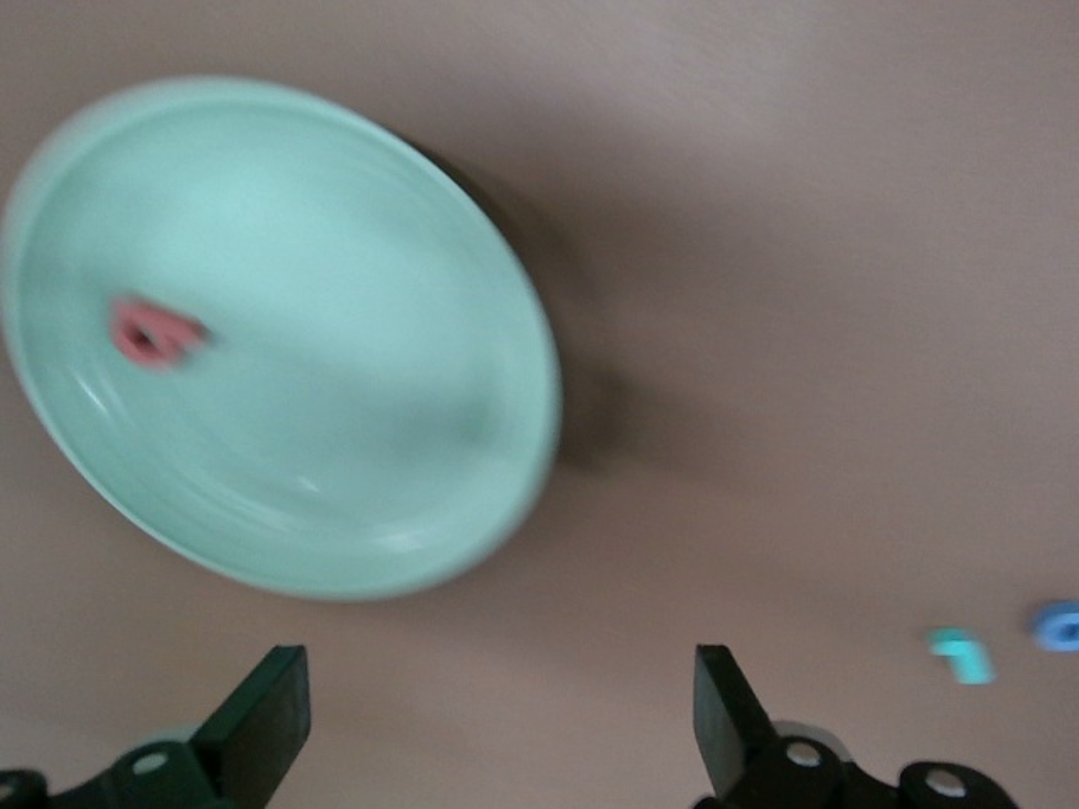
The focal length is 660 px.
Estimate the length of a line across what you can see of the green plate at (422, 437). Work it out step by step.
Physical size ≈ 21.9 cm
Edges: (55, 135), (500, 543)
Size in the image = √((500 - 55)² + (543 - 135)²) = 604 px
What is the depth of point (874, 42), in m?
0.201
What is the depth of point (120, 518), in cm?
30.4
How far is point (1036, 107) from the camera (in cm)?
20.6
